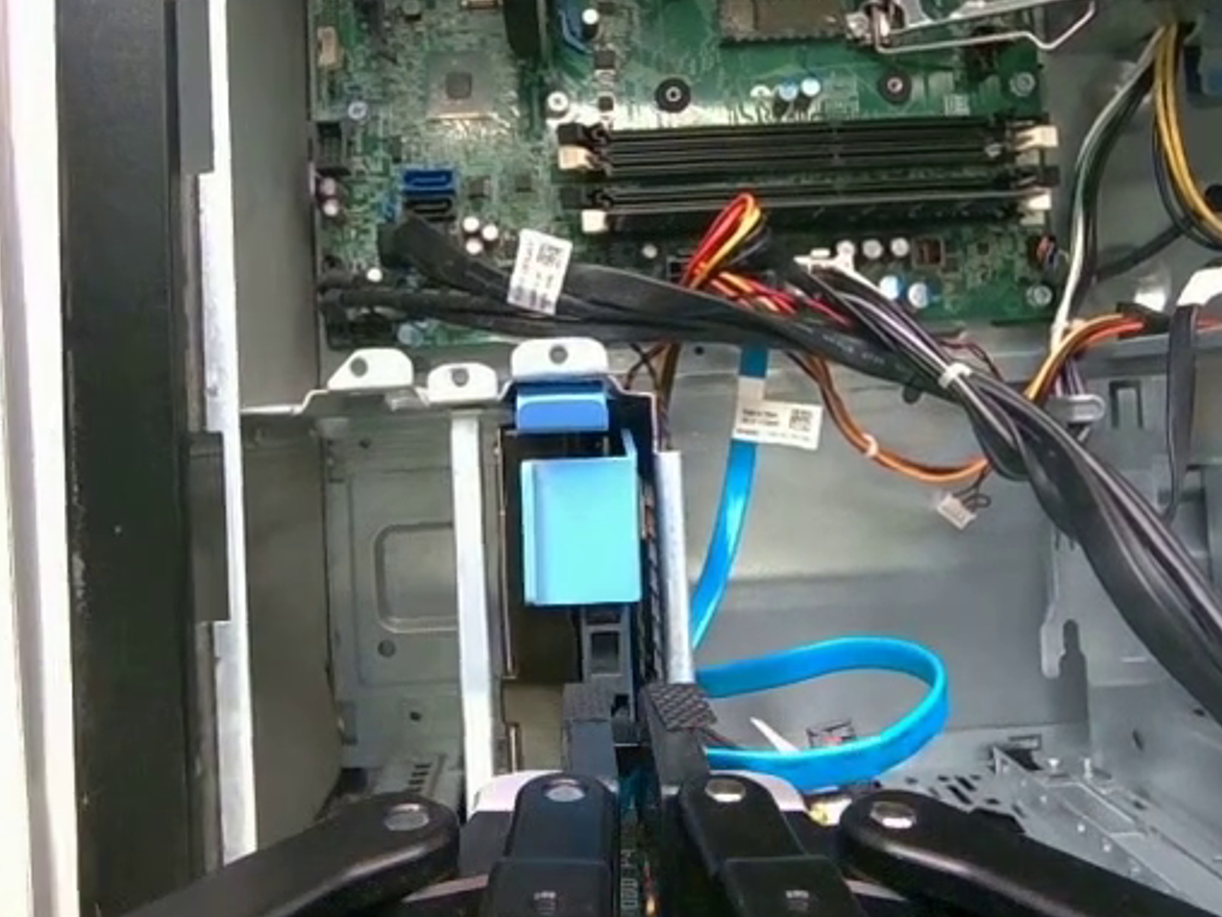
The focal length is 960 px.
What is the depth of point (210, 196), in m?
0.165
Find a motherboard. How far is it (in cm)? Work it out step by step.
Location: (602, 13)
Endpoints: (313, 48), (1037, 48)
Apparent size = 1037 − 313 = 724 px
True size ≈ 24.2 cm
Distance from the camera = focal length × true size / apparent size = 960 × 24.2 / 724 = 32.1 cm
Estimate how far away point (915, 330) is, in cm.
25.6
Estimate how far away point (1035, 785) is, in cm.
30.0
